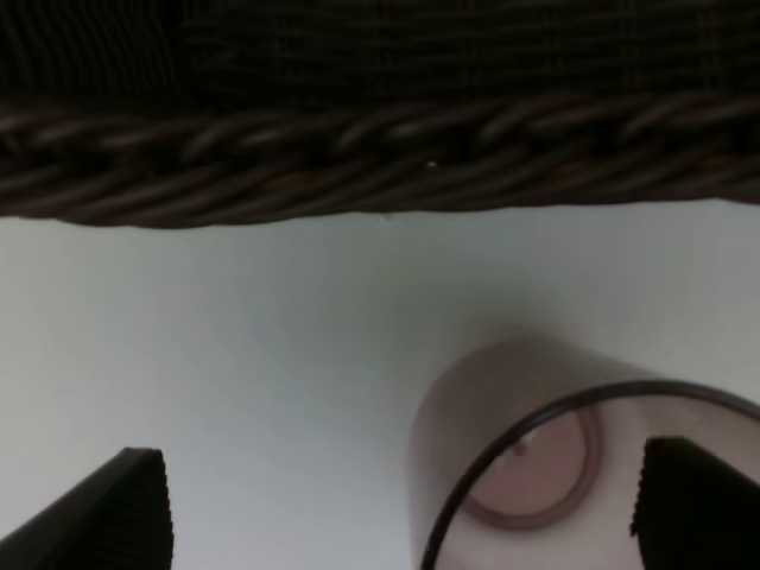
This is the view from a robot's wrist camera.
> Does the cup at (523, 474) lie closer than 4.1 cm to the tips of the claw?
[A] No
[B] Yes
A
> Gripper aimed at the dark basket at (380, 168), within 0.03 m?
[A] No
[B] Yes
A
